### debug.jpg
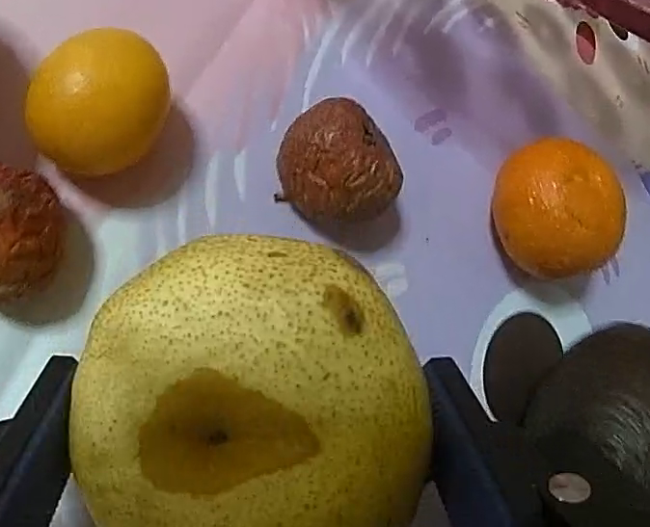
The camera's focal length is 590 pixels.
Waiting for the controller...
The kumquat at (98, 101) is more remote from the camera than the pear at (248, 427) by 2.5 cm.
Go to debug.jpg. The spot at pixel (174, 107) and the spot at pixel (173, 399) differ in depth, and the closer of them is the spot at pixel (173, 399).
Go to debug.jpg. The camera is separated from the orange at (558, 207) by 15.9 cm.
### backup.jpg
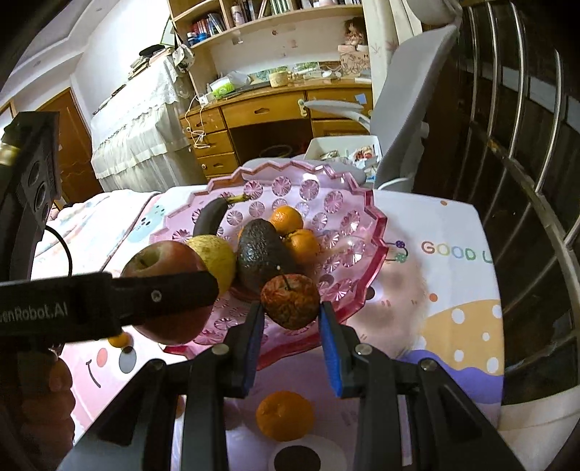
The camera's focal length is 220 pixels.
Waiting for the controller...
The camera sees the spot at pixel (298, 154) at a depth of 135.3 cm.
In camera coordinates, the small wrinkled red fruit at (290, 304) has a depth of 10.9 cm.
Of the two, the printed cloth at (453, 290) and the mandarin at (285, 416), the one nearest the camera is the mandarin.
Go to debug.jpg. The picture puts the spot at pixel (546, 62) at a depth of 21.7 cm.
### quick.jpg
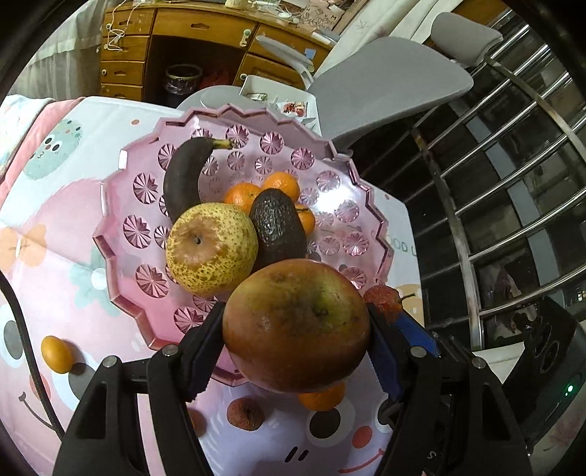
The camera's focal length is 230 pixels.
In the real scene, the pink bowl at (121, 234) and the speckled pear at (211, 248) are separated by 7.2 cm, point to point.
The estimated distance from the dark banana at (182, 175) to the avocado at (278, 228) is 9.7 cm.
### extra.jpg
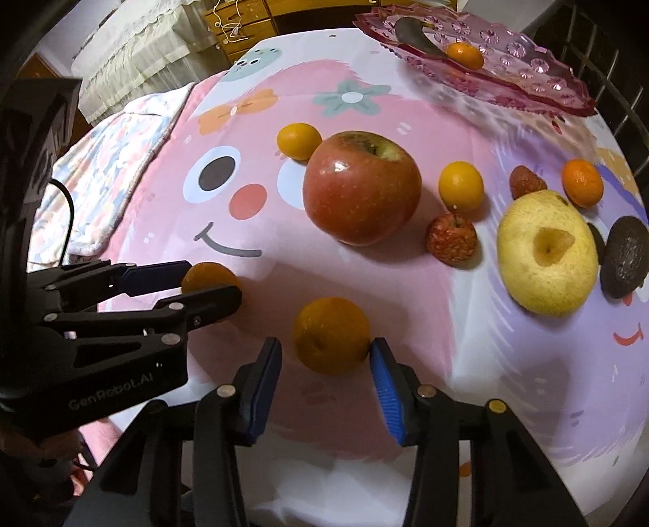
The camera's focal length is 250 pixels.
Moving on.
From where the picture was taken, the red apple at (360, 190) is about 10.7 cm away.
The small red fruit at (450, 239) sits 12.2 cm from the camera.
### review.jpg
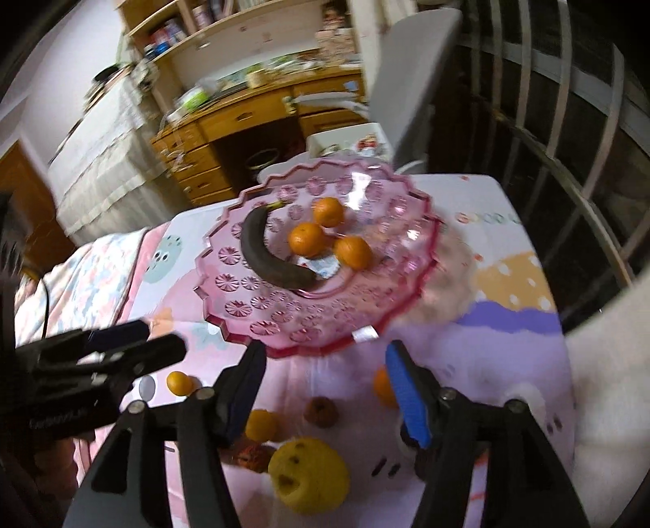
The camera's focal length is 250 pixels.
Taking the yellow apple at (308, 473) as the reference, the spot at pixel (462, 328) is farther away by 8.8 cm.
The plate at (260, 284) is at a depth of 29.2 cm.
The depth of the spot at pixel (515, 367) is 18.9 cm.
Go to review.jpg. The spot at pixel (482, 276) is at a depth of 25.3 cm.
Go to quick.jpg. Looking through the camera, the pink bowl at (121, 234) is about 12.7 cm away.
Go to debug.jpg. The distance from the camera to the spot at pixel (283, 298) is 8.8 cm.
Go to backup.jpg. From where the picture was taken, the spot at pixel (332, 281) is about 20.1 cm away.
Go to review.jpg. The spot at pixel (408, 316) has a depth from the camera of 25.0 cm.
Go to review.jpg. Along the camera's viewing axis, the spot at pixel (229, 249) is 29.9 cm out.
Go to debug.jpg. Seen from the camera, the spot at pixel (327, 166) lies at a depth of 13.7 cm.
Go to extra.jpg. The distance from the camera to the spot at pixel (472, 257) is 13.9 cm.
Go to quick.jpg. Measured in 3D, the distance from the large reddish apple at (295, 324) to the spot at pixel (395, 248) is 31.4 cm.
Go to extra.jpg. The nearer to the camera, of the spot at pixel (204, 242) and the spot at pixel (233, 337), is the spot at pixel (233, 337).
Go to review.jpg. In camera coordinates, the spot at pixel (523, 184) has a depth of 37.8 cm.
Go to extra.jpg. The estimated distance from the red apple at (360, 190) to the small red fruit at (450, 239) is 5.7 cm.
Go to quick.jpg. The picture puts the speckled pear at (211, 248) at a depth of 13.7 cm.
